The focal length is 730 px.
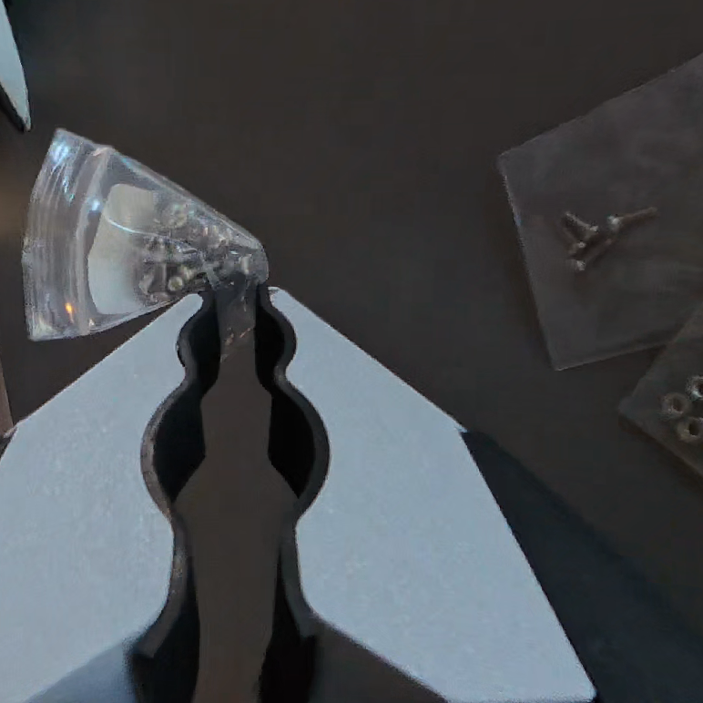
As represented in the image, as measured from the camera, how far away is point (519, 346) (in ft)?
0.459

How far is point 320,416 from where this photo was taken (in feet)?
0.322

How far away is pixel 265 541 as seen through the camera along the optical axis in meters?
0.179

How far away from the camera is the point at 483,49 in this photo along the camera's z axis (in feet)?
0.480

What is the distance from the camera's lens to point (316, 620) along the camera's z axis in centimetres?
7.1

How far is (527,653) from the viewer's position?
0.234 feet

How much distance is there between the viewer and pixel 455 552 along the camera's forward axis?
0.265 feet
